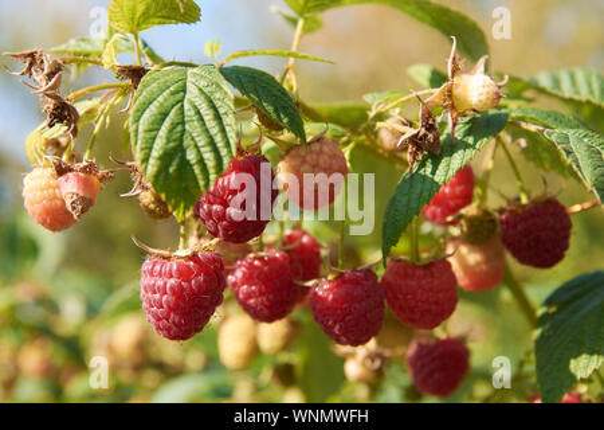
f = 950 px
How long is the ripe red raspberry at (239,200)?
2.2 cm.
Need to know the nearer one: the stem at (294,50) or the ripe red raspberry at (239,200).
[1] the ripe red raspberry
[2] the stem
1
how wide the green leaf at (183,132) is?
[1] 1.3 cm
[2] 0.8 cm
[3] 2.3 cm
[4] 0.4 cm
3
